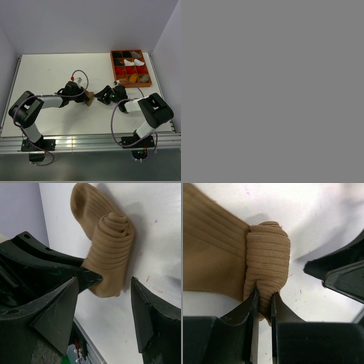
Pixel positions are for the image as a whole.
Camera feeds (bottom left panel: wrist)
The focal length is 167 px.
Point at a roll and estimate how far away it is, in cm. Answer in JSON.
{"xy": [113, 252], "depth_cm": 17.4}
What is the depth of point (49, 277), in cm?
19.9
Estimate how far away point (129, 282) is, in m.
0.21
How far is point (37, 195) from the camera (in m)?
0.69
